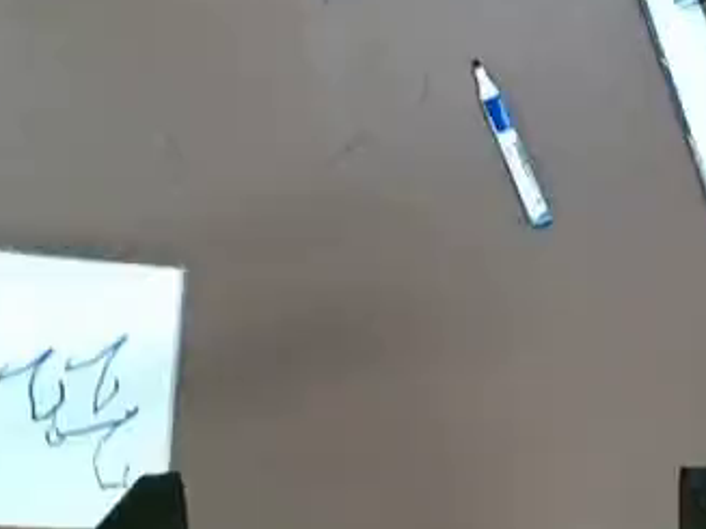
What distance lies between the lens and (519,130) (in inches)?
24.58

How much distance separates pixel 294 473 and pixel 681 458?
313mm

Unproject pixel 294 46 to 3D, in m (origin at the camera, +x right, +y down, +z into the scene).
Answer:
(-0.043, -0.163, 0.625)

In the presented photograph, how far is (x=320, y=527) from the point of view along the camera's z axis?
705mm

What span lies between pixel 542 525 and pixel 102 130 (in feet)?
1.526

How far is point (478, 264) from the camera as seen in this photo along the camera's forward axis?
25.56 inches

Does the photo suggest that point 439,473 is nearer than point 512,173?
No

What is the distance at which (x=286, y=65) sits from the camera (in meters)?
0.628

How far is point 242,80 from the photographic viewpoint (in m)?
0.633

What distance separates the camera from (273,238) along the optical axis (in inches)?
25.87

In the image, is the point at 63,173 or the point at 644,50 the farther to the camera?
the point at 63,173

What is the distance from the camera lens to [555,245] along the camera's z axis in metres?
0.641

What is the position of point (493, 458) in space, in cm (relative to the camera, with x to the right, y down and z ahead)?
(11.4, 15.6, 68.2)

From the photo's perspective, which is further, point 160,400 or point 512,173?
point 160,400

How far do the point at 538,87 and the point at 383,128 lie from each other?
0.122 metres

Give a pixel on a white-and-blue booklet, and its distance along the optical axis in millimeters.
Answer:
(698,102), 598 millimeters

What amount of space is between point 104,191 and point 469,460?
1.154 ft

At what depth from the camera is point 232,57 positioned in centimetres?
63.0
